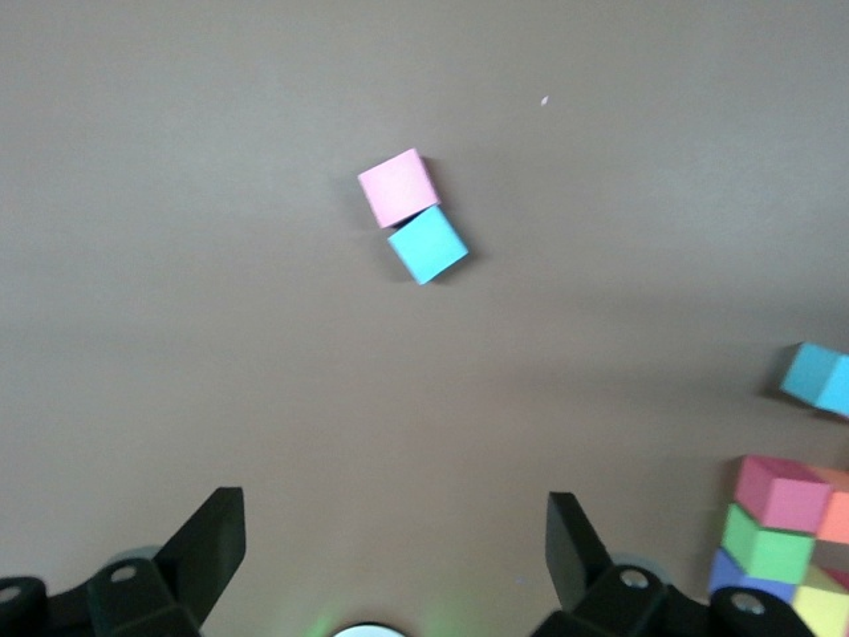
The distance from the fingertips to the loose light blue block located at (x=429, y=244) is 399 millimetres.
The approach depth from the fingertips to the loose pink block located at (x=398, y=185) is about 379 millimetres.
Relative to where the jaws point in the wrist view, the loose pink block located at (x=398, y=185) is 172 millimetres up.
